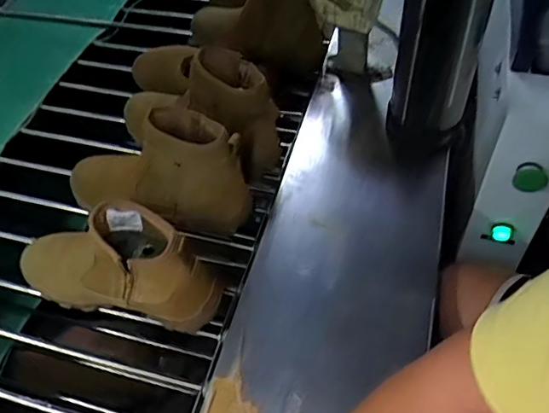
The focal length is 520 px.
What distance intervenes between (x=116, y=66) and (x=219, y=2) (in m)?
0.248

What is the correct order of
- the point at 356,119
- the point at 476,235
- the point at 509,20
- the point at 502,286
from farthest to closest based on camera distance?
the point at 356,119
the point at 476,235
the point at 509,20
the point at 502,286

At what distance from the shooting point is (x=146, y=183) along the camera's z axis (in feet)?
2.393

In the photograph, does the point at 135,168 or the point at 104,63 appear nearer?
the point at 135,168

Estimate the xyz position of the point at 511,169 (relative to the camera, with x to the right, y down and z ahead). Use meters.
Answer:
(0.313, -0.049, 0.694)

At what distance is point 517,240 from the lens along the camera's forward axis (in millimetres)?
784

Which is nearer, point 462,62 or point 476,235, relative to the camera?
point 462,62

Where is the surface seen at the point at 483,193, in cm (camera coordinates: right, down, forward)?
(29.6, -1.9, 74.0)

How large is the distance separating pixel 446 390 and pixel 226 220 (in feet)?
1.478

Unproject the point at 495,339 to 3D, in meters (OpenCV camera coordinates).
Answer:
(0.136, 0.082, 0.323)

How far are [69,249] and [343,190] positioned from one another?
41.1cm

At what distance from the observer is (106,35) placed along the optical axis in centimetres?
112.8

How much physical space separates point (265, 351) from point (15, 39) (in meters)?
0.861

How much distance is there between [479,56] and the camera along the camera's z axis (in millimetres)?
726

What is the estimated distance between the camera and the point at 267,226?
0.768 m

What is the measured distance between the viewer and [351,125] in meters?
0.910

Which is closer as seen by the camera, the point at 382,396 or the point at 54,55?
the point at 382,396

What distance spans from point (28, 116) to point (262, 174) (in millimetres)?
477

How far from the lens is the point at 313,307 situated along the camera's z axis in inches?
26.26

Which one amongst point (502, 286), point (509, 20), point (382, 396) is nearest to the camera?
point (382, 396)

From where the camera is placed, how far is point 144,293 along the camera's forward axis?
632 millimetres

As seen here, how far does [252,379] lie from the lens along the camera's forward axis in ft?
2.097

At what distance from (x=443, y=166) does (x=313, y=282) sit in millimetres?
297
